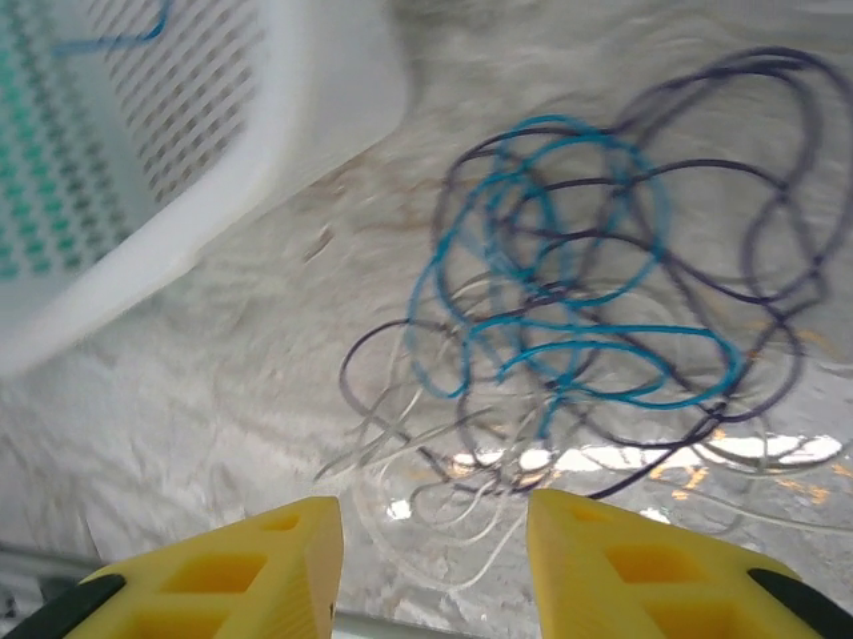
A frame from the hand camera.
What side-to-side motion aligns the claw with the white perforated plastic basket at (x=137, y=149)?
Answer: The left/right gap between the gripper fingers and the white perforated plastic basket at (x=137, y=149) measures 16.6 centimetres left.
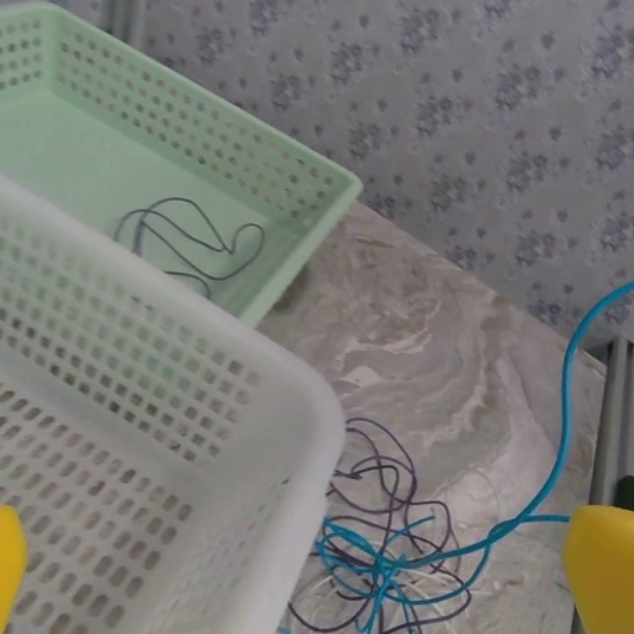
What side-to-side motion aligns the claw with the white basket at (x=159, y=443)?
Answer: The left/right gap between the gripper fingers and the white basket at (x=159, y=443) measures 7.6 centimetres left.
